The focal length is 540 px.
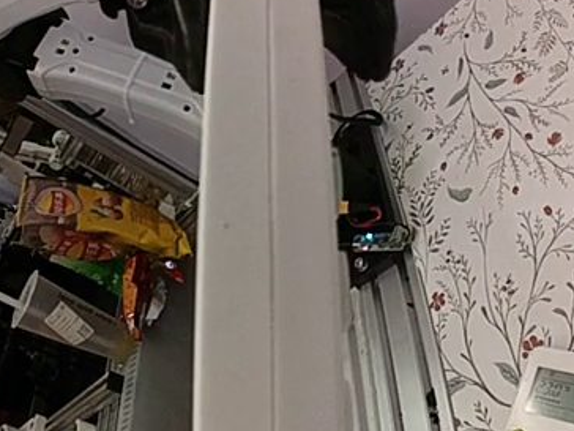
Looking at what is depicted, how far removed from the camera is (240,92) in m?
0.080

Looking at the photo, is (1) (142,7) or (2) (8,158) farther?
(2) (8,158)

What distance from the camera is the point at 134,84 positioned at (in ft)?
1.391

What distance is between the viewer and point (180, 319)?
691 mm

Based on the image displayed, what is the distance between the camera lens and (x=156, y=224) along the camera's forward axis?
761 millimetres

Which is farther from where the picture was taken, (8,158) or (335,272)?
(8,158)

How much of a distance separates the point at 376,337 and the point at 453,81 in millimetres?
253

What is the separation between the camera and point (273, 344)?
66mm

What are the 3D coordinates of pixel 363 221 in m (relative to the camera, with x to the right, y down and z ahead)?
(0.068, 0.006, 0.474)

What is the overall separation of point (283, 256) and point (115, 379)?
0.753 meters

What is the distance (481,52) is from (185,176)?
462 mm

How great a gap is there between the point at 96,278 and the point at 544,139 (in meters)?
0.732

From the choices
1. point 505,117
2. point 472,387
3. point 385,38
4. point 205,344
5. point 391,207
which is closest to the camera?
point 205,344

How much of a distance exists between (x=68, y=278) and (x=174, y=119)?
2.033 feet

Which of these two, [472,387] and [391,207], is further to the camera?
[391,207]

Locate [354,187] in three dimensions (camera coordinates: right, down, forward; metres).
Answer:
(0.064, -0.027, 0.510)

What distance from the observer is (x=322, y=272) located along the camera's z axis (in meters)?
0.070

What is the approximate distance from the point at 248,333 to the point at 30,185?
745 mm

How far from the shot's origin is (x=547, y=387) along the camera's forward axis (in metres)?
0.271

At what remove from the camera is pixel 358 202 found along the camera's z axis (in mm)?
492

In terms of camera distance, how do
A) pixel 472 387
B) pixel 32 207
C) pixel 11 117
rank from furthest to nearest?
pixel 11 117
pixel 32 207
pixel 472 387

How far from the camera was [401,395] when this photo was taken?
36.8cm

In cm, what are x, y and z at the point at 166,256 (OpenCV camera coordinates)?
(-17.4, 5.9, 76.2)
